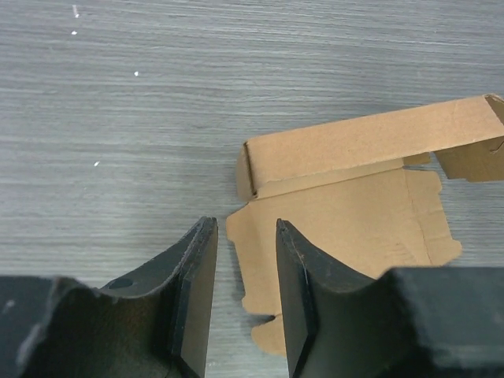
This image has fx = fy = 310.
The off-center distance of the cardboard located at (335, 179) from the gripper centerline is 6.5 centimeters right.
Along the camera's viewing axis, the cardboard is 22.9 centimeters out.
